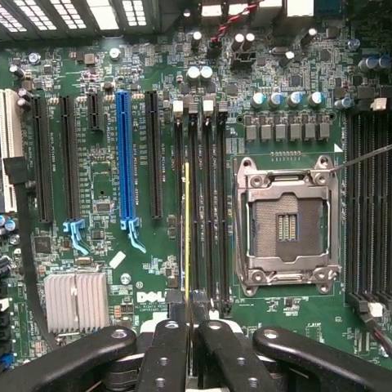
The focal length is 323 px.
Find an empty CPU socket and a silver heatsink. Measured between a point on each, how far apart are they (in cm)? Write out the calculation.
Empty CPU socket: pixel (285, 224), depth ≈ 23.5 cm
Silver heatsink: pixel (77, 301), depth ≈ 23.8 cm
Gap across the image ≈ 16.5 cm
Depth gap = 23.8 - 23.5 = 0.3 cm
Total distance = sqrt(gap across the image^2 + depth gap^2) = sqrt(16.5^2 + 0.3^2) = 16.5 cm
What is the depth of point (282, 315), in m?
0.242
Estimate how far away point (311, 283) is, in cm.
24.0
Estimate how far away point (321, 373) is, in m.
0.086
